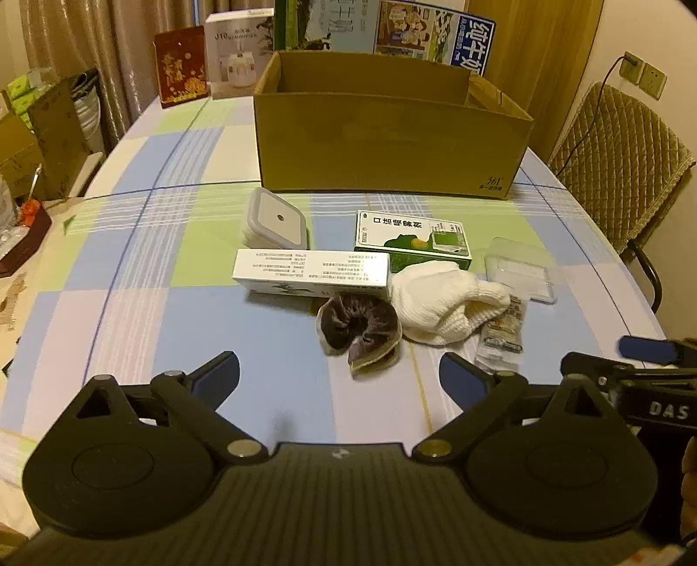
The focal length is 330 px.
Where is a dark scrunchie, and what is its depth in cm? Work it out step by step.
Pixel: (358, 332)
Opposite edges: (322, 347), (394, 309)
Size in the image = sqrt((394 - 322)**2 + (347 - 309)**2) = 81 px
True size ~ 6.2 cm
Depth = focal length * true size / size in the image = 330 * 6.2 / 81 = 25.3 cm
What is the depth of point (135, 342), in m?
0.243
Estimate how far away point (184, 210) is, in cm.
35.7
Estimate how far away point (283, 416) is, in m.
0.220
